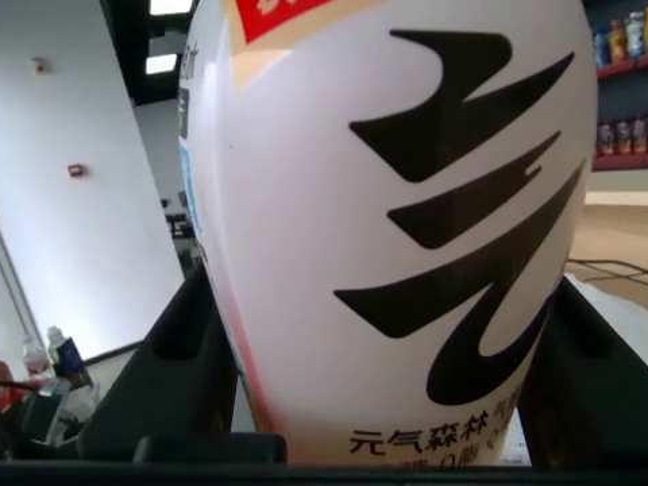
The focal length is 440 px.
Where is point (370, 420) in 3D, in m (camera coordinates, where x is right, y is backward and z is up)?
(0.008, -0.074, -0.030)

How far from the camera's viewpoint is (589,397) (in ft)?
0.233

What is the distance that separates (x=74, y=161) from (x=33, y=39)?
0.932 m

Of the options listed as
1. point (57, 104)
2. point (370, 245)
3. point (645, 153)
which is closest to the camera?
point (370, 245)

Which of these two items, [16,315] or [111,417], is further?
[16,315]

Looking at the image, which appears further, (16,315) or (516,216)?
(16,315)

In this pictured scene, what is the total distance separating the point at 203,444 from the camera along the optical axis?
0.209 ft

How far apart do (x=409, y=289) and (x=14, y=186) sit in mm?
4257

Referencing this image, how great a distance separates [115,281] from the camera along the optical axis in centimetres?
387.5

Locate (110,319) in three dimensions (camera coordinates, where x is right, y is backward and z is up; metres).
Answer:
(-1.851, -3.905, -0.664)

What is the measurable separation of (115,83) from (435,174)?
416.4 centimetres

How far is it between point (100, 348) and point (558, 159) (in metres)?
4.420

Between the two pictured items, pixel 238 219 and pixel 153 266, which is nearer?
pixel 238 219

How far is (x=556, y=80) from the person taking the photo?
5.8cm

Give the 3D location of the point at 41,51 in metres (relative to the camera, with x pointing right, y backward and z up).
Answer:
(-2.165, -3.456, 1.469)

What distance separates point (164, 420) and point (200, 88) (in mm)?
51

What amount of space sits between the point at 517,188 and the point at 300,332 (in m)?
0.038

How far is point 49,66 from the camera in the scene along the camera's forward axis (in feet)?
11.437

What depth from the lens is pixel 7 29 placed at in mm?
3349

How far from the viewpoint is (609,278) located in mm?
723

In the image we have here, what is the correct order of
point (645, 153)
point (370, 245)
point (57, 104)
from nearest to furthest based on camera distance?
point (370, 245) → point (645, 153) → point (57, 104)

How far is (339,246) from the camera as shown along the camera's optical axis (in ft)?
0.198

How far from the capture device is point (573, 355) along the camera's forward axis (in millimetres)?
79
